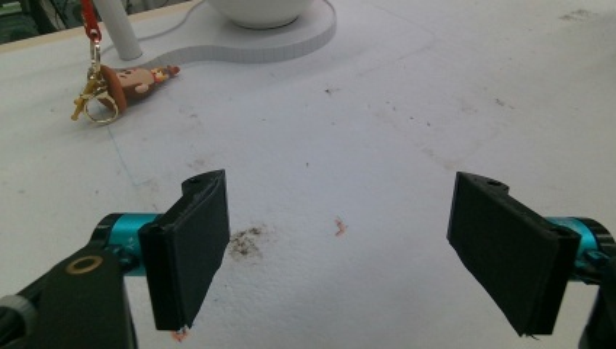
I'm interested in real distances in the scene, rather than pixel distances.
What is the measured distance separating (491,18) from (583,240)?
403 millimetres

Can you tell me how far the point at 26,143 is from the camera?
0.772 feet

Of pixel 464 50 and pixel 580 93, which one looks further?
pixel 464 50

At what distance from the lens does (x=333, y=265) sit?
17.1 cm

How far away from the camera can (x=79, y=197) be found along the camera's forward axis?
201mm

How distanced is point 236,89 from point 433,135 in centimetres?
17.1

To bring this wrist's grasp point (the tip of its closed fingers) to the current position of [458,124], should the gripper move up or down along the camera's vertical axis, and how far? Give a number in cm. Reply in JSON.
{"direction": "up", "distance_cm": 4.7}

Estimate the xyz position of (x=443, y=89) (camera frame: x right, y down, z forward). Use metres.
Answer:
(0.121, -0.076, 0.280)

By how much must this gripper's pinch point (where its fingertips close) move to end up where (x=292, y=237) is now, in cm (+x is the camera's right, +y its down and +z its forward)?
(-1.8, 2.9, 6.8)

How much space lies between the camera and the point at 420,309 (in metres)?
0.155

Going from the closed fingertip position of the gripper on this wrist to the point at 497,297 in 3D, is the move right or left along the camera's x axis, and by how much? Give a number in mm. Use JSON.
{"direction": "right", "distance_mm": 39}

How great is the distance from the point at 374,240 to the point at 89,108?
0.837 ft

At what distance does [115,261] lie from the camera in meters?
0.065

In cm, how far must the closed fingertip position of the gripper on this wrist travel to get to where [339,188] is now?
9.3

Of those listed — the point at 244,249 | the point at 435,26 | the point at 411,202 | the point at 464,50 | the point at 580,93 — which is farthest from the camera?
the point at 435,26

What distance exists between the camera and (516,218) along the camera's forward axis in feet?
0.245

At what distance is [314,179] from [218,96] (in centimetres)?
12.5

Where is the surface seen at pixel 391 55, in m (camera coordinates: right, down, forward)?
(0.084, -0.120, 0.319)

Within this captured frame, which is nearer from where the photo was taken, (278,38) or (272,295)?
(272,295)

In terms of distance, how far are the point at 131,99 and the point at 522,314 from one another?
11.84 inches

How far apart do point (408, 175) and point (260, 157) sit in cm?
10.3

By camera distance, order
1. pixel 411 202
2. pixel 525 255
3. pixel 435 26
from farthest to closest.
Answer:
pixel 435 26, pixel 411 202, pixel 525 255

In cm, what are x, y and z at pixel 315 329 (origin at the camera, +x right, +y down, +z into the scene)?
(0.4, 7.3, 14.9)

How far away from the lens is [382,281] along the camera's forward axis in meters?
0.165

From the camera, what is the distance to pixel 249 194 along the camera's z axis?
0.666ft

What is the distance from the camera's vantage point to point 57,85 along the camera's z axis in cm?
28.7

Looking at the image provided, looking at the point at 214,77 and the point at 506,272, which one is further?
the point at 214,77
